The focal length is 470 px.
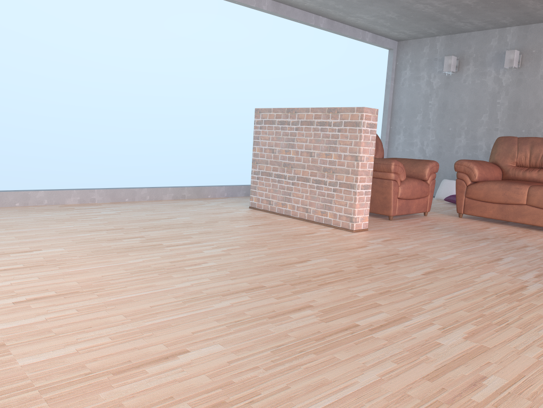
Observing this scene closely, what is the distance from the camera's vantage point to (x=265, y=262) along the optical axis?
2878 mm

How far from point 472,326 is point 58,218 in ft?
10.6

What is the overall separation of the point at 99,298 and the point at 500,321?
1.79 meters

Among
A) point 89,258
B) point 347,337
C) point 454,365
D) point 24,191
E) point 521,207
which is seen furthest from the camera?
point 521,207

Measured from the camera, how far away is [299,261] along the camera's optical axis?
294 centimetres

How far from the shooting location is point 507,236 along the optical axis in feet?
14.2

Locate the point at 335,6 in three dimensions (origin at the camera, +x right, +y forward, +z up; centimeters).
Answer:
(82, 598, 251)

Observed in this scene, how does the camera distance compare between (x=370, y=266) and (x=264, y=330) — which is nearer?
(x=264, y=330)

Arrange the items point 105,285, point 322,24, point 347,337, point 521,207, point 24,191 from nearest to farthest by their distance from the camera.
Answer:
point 347,337
point 105,285
point 24,191
point 521,207
point 322,24

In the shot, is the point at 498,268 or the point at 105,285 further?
the point at 498,268

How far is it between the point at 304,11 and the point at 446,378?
5.69m

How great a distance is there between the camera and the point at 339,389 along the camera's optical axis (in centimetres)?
144

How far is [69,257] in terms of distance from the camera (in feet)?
8.87

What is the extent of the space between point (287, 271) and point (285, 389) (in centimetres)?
129

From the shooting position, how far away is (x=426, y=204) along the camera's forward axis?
5212mm

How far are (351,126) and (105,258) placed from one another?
2293 millimetres

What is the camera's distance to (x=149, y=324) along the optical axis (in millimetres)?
1834

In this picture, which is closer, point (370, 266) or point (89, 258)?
point (89, 258)

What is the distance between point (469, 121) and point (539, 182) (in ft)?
6.44

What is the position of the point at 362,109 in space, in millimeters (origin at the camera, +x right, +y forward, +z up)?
(759, 3901, 785)

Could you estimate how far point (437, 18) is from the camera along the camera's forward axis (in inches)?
246

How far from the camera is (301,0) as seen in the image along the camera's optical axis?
582 centimetres

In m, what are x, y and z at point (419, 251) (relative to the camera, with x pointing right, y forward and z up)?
(1.08, 3.44, -0.35)
